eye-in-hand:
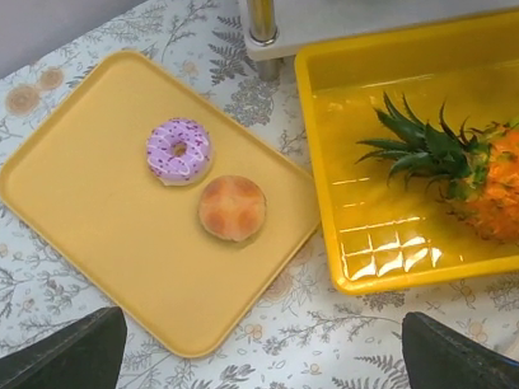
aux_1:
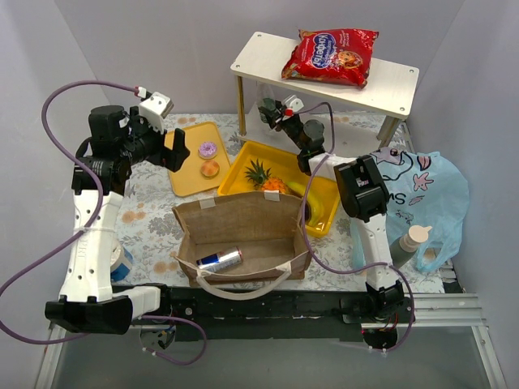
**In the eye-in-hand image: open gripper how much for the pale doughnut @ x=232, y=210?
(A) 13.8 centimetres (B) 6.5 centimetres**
(B)

